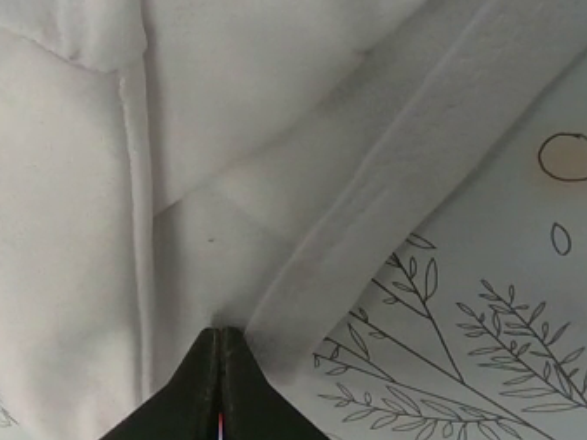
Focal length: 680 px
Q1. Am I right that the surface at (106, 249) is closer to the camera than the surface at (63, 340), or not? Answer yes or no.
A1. yes

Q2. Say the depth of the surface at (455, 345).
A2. approx. 5.1 in

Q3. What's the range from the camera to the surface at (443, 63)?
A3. approx. 4.0 in

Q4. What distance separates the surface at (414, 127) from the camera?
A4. approx. 4.2 in

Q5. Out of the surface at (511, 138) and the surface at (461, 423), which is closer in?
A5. the surface at (511, 138)

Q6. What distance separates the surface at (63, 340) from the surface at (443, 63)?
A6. approx. 4.1 in

